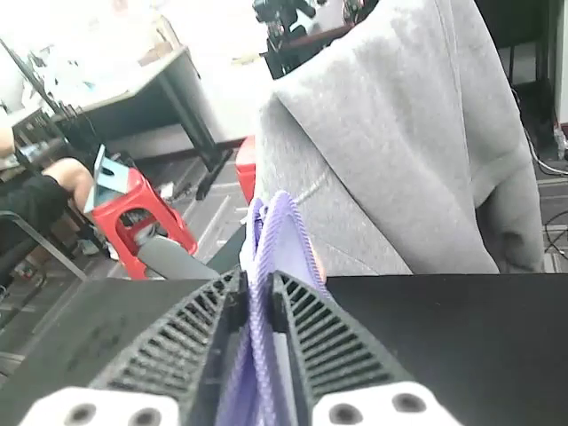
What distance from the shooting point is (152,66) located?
7.489ft

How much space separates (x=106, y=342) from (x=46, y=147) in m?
1.815

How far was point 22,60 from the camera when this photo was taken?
2.156m

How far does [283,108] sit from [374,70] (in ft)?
0.317

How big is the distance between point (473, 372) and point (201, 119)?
2.547 m

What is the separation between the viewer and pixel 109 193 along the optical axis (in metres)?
1.712

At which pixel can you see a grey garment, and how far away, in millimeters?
(399, 160), 412 millimeters

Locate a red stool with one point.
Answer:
(143, 209)

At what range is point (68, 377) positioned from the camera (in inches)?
21.19

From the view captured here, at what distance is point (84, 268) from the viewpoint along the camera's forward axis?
221.9 centimetres

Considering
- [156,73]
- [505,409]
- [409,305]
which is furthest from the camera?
[156,73]

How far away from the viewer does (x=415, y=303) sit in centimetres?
42.5

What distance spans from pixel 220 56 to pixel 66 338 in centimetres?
209.5

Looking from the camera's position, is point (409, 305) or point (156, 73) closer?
point (409, 305)

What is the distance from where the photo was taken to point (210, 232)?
6.733 feet

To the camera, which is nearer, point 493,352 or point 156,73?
point 493,352

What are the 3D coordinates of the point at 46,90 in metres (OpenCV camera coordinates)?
(-1.326, -0.673, 2.302)

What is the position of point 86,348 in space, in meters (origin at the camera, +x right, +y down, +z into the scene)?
(-0.270, 0.195, 0.566)

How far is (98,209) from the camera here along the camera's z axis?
1.662 metres
